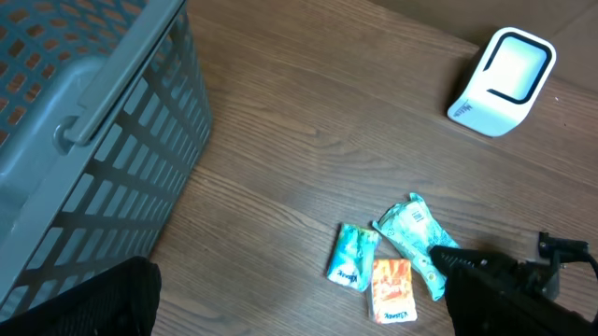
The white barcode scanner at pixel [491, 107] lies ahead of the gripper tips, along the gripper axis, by 33.6 cm.
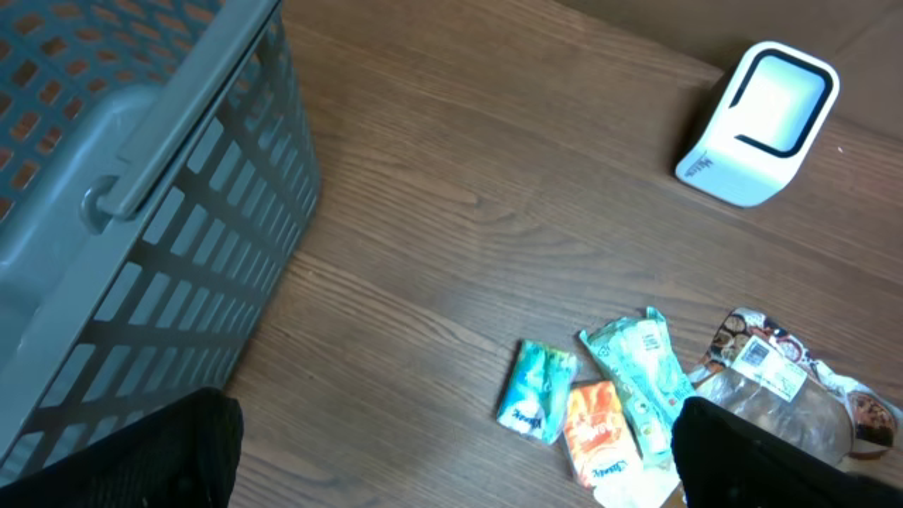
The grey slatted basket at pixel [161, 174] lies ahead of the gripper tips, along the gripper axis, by 8.8 cm.
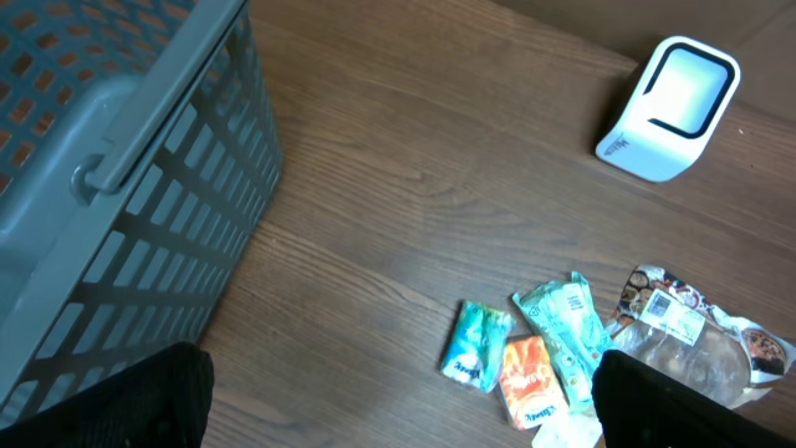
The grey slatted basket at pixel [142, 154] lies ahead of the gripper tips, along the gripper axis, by 8.7 cm.
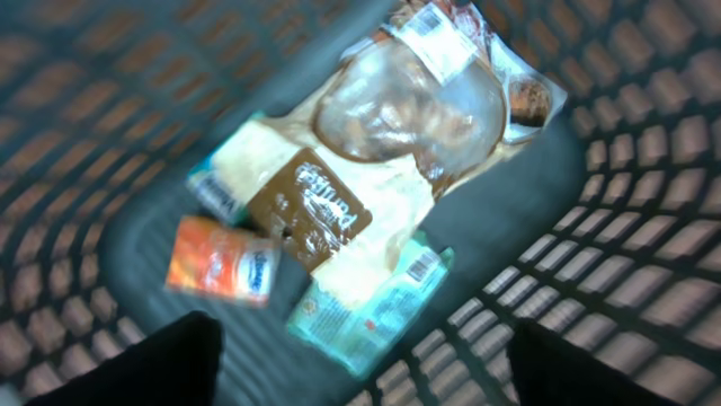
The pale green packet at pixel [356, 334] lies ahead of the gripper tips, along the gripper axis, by 12.9 cm.
